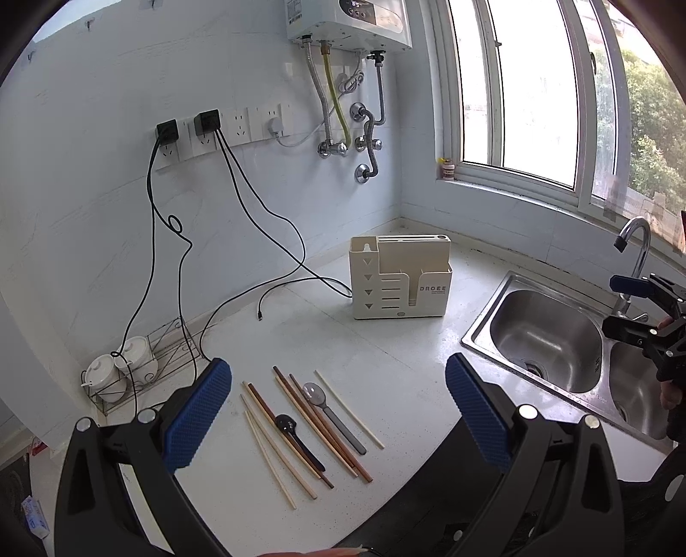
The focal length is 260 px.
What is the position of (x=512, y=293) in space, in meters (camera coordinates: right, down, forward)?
(0.487, 0.018, 0.625)

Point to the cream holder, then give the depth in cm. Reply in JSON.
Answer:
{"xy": [401, 279], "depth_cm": 52.1}

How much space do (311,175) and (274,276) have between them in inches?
11.73

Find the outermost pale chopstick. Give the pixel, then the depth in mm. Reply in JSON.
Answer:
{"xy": [348, 410], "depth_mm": 403}

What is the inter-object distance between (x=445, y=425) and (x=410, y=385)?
0.10 metres

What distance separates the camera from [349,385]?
44.9cm

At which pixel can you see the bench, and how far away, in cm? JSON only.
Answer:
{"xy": [407, 343], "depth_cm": 51.9}

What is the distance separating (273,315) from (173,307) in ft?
0.83

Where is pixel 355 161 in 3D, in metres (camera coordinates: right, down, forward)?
(0.051, -0.391, 0.757)

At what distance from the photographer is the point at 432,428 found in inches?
14.04

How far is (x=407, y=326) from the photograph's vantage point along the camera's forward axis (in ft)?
1.84

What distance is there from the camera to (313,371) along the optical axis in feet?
1.59

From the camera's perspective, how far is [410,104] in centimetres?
74.2

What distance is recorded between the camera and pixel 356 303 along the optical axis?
0.56 m

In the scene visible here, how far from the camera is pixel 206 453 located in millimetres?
339

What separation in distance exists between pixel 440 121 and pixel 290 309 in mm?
793

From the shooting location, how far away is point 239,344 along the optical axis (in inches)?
22.03

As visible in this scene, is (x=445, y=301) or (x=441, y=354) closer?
(x=441, y=354)

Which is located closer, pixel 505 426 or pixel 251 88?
pixel 505 426

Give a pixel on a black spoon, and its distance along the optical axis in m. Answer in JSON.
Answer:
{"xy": [289, 429], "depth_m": 0.375}

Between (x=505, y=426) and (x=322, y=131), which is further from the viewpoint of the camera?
(x=322, y=131)
